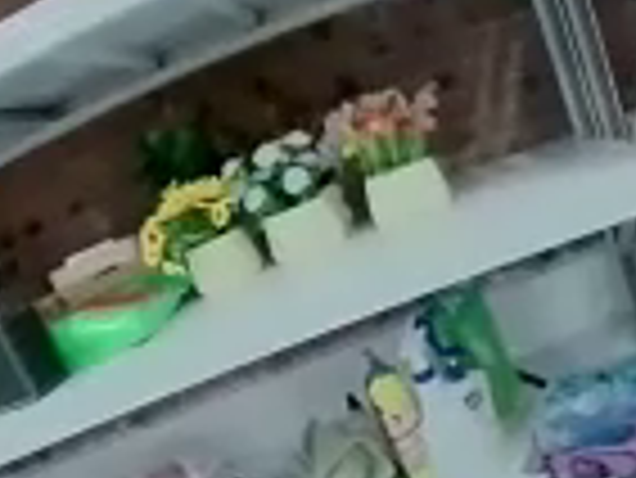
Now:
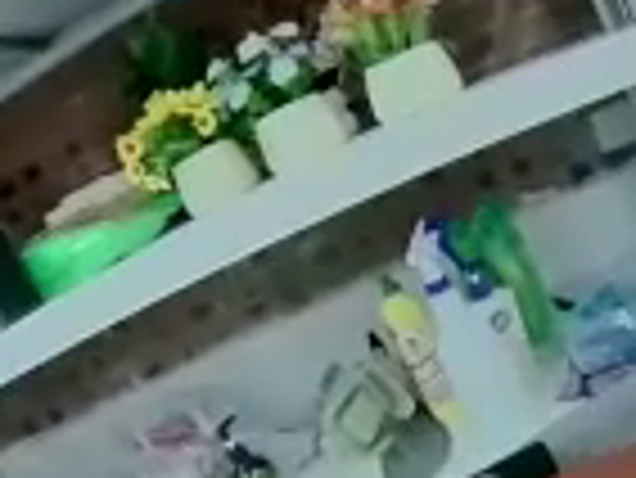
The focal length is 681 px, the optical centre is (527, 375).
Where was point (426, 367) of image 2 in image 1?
[407, 439]
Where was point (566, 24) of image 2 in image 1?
[540, 123]
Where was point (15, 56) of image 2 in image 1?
[29, 123]
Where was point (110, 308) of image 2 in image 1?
[135, 390]
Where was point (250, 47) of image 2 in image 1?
[265, 155]
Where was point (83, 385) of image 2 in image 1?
hidden
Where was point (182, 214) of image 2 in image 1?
[193, 293]
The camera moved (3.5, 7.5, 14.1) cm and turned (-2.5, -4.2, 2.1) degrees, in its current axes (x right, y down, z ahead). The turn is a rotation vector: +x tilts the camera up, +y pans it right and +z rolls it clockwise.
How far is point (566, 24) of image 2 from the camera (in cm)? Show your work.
Match in image 1: (540, 123)
Lens distortion: too large to triangulate
Estimated depth ≈ 121.1 cm
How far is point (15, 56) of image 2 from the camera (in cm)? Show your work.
Match in image 1: (29, 123)
Lens distortion: too large to triangulate
Estimated depth ≈ 95.5 cm
